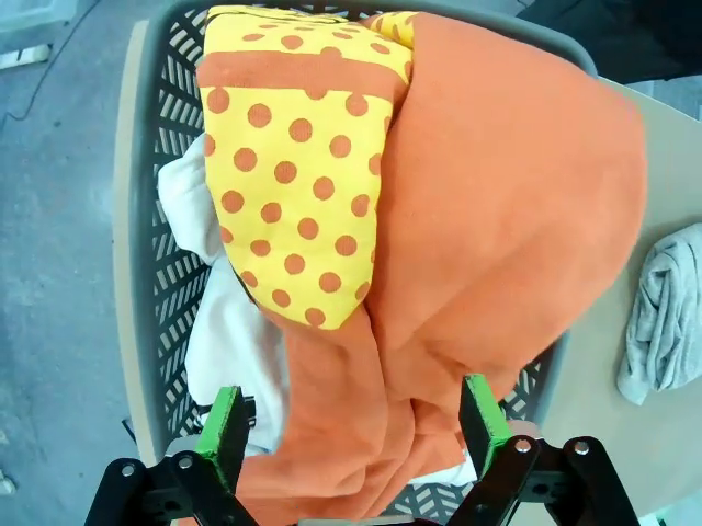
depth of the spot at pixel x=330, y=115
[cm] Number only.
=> 10.3
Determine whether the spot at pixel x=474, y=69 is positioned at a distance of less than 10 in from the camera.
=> yes
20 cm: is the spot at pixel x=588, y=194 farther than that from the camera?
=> no
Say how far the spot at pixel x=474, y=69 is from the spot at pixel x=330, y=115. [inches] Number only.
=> 1.9
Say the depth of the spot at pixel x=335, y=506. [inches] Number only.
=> 7.4
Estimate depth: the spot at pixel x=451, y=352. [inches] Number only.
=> 6.0
